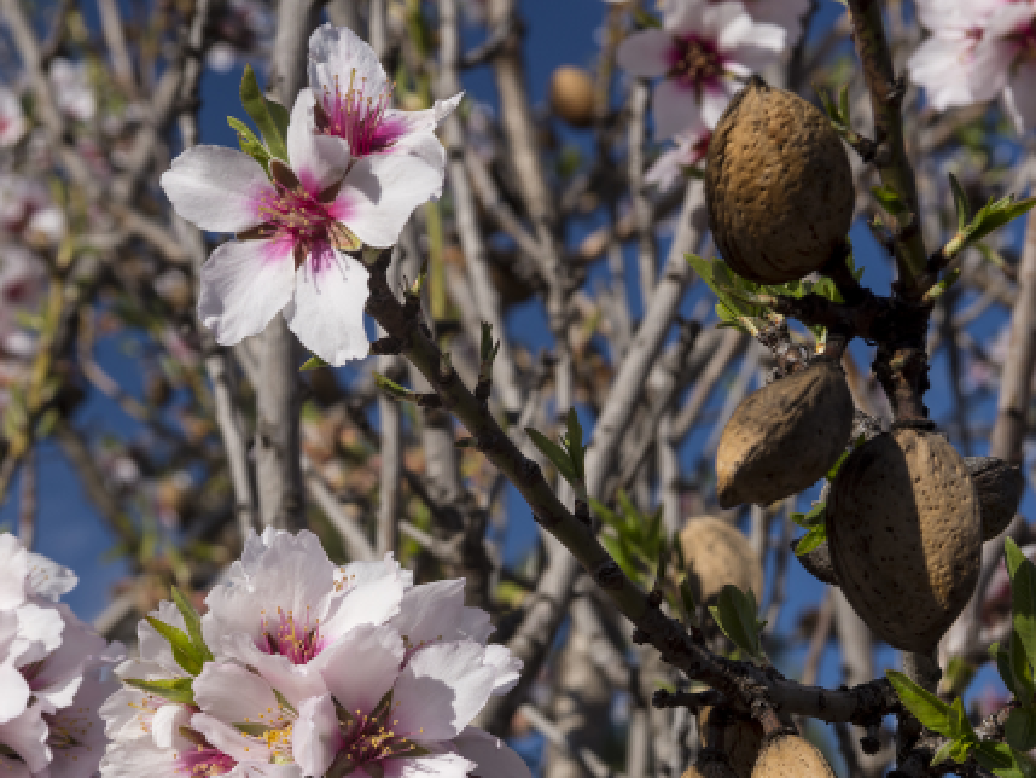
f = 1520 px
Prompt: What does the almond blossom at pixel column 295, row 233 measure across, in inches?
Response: 1.8 in

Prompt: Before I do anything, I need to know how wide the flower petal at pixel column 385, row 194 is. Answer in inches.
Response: 0.7 in

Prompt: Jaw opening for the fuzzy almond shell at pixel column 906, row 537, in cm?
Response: 2.3 cm

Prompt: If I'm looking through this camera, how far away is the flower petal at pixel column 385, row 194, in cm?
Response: 24.9 cm

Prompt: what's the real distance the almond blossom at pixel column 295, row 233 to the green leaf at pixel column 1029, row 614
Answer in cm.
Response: 13.7 cm

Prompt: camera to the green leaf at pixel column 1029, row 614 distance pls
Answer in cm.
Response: 24.8 cm

